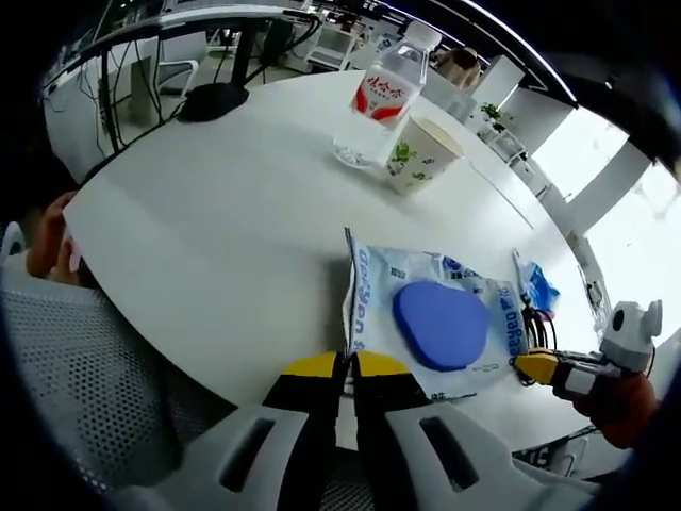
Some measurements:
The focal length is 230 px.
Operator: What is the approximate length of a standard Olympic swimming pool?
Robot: 50 metres
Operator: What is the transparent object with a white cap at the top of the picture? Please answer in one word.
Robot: Bottle
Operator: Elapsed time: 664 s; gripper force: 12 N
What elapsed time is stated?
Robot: 664 seconds
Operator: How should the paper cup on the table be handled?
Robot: It should be gripped gently around its side so that it is not crushed.
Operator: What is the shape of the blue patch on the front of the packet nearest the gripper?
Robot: A rounded, irregular blob
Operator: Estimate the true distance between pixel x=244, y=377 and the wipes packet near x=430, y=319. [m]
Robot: About 0.132 metres
